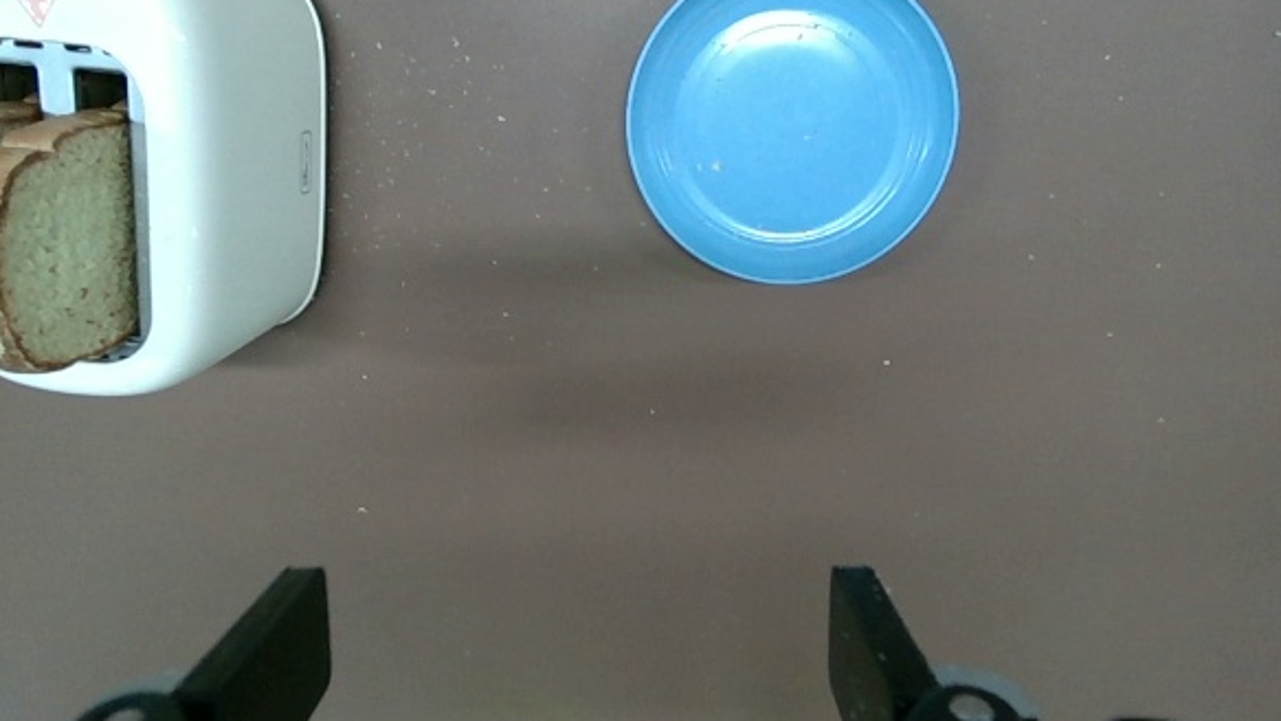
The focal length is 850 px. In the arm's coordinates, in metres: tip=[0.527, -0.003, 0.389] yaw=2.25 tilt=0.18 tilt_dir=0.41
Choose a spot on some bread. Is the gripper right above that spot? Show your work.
Bread: pixel (45, 198)
Going straight down, the gripper lands at: (647, 208)
Error right in the image ≈ -0.241 m
Error up in the image ≈ 0.043 m
Image right, in the arm's axes = (cos(yaw), sin(yaw)) = (cos(2.25), sin(2.25)) = (-0.628, 0.778)
Image up, in the arm's axes = (-sin(yaw), cos(yaw)) = (-0.778, -0.628)
Move = error right × image right + error up × image up = -0.241 × (-0.628, 0.778) + 0.043 × (-0.778, -0.628) = (0.118, -0.215) m
Goal = tip + move = (0.527, -0.003) + (0.118, -0.215) = (0.645, -0.218) m
Length of the move = √(0.118² + (-0.215)²) = 0.245 m
Lined up (within 0.02 m)? 0.245 ≥ 0.02, so no
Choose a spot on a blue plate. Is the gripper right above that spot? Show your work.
Blue plate: pixel (792, 93)
Going straight down, the gripper lands at: (647, 208)
Error right in the image ≈ 0.089 m
Error up in the image ≈ 0.068 m
Image right, in the arm's axes = (cos(yaw), sin(yaw)) = (cos(2.25), sin(2.25)) = (-0.628, 0.778)
Image up, in the arm's axes = (-sin(yaw), cos(yaw)) = (-0.778, -0.628)
Move = error right × image right + error up × image up = 0.089 × (-0.628, 0.778) + 0.068 × (-0.778, -0.628) = (-0.109, 0.027) m
Goal = tip + move = (0.527, -0.003) + (-0.109, 0.027) = (0.418, 0.024) m
Length of the move = √((-0.109)² + 0.027²) = 0.112 m
Lined up (within 0.02 m)? 0.112 ≥ 0.02, so no
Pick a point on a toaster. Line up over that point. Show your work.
Toaster: pixel (80, 16)
Going straight down, the gripper lands at: (647, 208)
Error right in the image ≈ -0.245 m
Error up in the image ≈ 0.117 m
Image right, in the arm's axes = (cos(yaw), sin(yaw)) = (cos(2.25), sin(2.25)) = (-0.628, 0.778)
Image up, in the arm's axes = (-sin(yaw), cos(yaw)) = (-0.778, -0.628)
Move = error right × image right + error up × image up = -0.245 × (-0.628, 0.778) + 0.117 × (-0.778, -0.628) = (0.063, -0.264) m
Goal = tip + move = (0.527, -0.003) + (0.063, -0.264) = (0.590, -0.267) m
Length of the move = √(0.063² + (-0.264)²) = 0.271 m
Lined up to begin with (within 0.02 m)? 0.271 ≥ 0.02, so no
